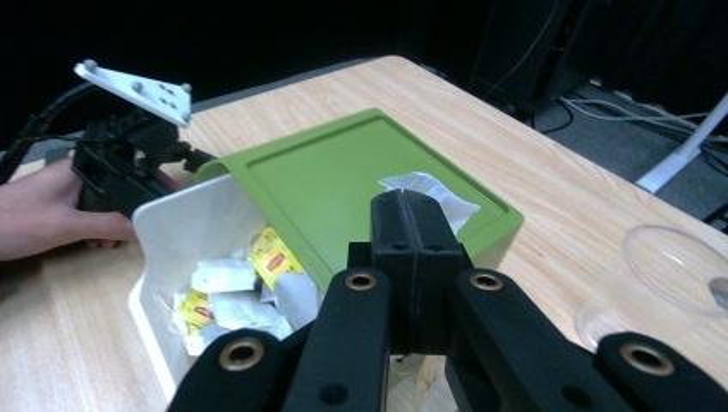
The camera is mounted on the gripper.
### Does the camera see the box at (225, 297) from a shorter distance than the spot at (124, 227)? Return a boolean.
True

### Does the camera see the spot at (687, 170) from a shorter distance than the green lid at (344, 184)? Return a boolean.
False

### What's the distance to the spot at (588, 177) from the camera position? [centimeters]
Roughly 44.5 cm from the viewpoint.

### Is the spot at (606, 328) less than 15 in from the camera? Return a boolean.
True

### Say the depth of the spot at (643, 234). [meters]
Estimated at 0.254 m.

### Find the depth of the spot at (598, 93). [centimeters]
Roughly 190.5 cm.

